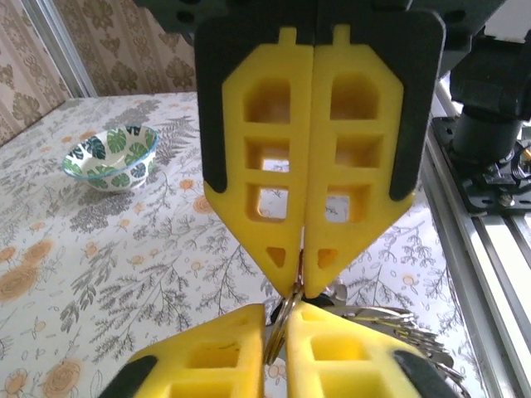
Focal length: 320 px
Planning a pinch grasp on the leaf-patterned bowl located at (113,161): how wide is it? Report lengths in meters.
0.118
